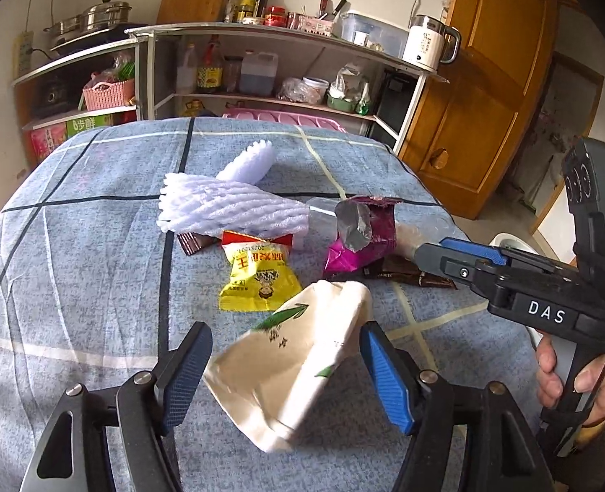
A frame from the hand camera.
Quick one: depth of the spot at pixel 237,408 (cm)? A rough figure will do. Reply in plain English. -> The camera sees the spot at pixel 237,408 at a depth of 10 centimetres.
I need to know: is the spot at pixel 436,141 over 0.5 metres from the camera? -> yes
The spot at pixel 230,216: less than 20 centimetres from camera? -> yes
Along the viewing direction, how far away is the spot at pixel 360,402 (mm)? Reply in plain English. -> The spot at pixel 360,402 is at a depth of 125 millimetres.
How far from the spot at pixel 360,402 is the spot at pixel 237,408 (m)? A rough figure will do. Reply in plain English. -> A string stretched from the spot at pixel 237,408 to the spot at pixel 360,402 would measure 0.07 metres.
